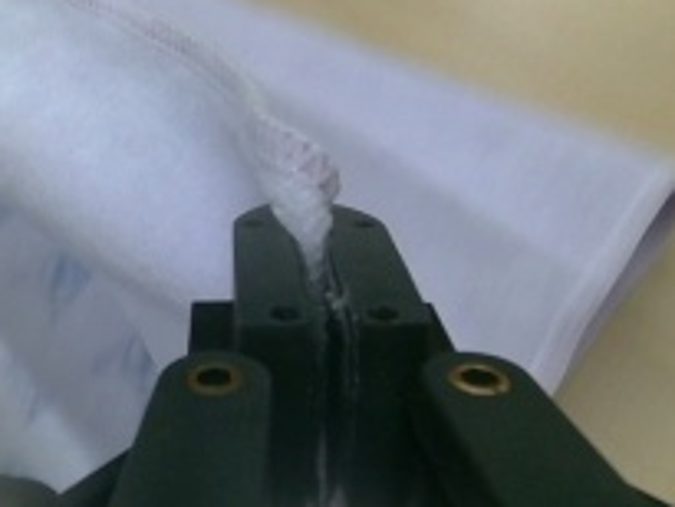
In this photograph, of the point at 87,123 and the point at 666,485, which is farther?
the point at 666,485

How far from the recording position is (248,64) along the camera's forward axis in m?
0.311

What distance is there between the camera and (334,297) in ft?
0.291

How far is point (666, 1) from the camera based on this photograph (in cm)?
30.5

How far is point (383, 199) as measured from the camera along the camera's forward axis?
0.858ft

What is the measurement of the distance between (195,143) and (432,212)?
128 mm

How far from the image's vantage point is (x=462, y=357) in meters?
0.076

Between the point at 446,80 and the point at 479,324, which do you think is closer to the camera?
the point at 479,324

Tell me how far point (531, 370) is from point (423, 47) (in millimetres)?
150

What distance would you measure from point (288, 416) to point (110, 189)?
3.46 inches

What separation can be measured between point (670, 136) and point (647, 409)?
0.343 ft

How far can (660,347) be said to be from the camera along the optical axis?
22.4cm

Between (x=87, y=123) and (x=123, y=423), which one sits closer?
(x=87, y=123)

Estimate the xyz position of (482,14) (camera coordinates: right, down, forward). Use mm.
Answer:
(61, -103, 314)

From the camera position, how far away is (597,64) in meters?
0.290

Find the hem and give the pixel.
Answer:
(169,37)

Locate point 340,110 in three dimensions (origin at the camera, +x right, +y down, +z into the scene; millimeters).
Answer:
(1, -58, 288)

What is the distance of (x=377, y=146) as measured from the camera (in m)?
0.276
